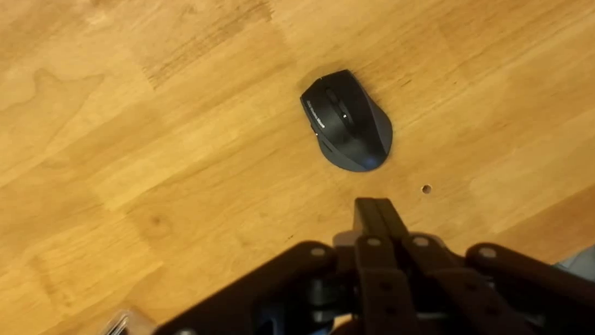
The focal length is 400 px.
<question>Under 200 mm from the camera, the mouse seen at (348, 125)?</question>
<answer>no</answer>
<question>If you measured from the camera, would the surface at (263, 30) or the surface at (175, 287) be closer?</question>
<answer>surface at (263, 30)</answer>
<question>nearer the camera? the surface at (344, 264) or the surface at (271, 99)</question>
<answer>surface at (344, 264)</answer>
